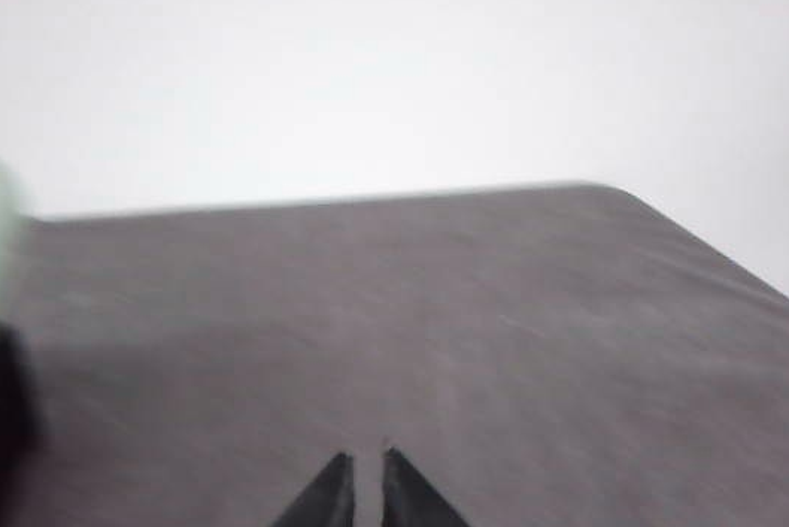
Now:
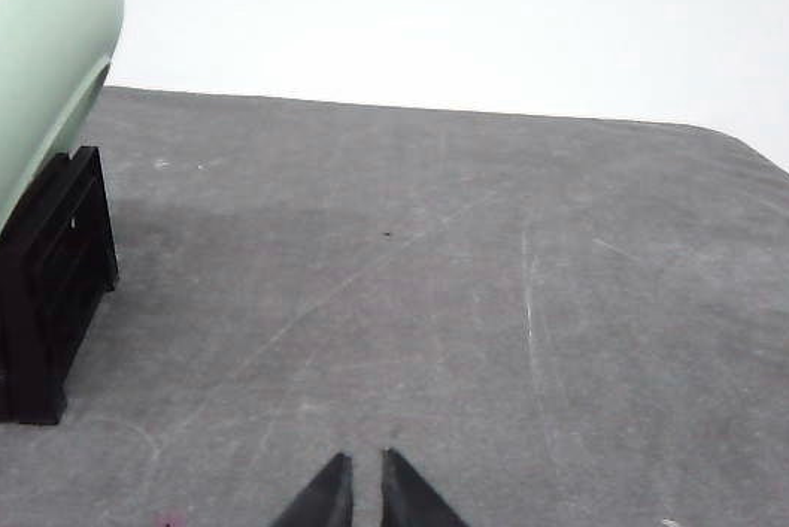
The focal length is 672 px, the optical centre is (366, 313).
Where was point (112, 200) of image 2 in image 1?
[31, 350]
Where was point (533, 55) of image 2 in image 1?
[425, 141]
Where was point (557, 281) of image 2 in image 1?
[468, 367]
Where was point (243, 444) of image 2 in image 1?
out of view
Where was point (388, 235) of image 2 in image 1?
[309, 342]
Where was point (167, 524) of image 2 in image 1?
out of view
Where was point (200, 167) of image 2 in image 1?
[118, 297]
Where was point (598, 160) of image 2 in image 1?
[498, 232]
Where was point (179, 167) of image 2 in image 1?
[97, 301]
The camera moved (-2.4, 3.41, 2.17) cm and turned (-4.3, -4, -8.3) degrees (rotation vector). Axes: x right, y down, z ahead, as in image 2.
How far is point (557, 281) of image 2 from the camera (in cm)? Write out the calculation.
Same point in image 1: (468, 367)
Lens distortion: small
With the camera's turn undone = (468, 367) rotated by (4.3, 4, 8.3) degrees = (511, 335)
Parallax in y = 335 - 281 = 54 px
Pixels from centre = 335 - 313 = 22 px
Depth = (focal length * move down - pixels from centre * move ahead) / parallax = (672 * 3.41 - 22 * 2.17) / 54 = (2291.52 - 47.74) / 54 = 2243.78 / 54 = 41.6 cm
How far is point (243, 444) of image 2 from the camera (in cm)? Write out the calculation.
Same point in image 1: out of view, so can't triangulate
Depth ≈ 28.2 cm
